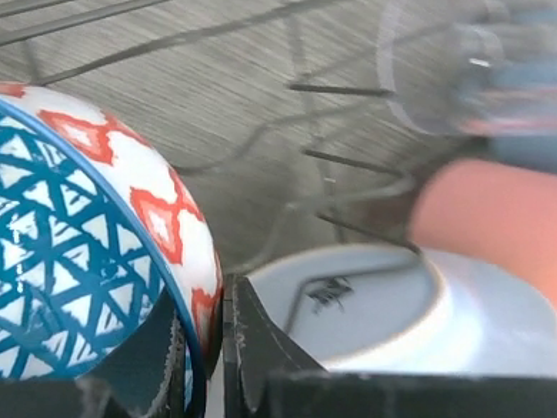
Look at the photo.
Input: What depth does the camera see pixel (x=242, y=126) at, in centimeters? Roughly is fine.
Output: about 28 cm
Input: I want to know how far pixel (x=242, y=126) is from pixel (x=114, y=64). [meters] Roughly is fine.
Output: about 0.07 m
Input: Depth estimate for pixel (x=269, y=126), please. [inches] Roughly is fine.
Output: about 11 in
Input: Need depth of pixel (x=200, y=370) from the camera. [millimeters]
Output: about 110 mm
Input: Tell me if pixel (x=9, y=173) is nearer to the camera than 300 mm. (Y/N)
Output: Y
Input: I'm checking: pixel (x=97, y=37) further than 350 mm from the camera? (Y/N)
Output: N
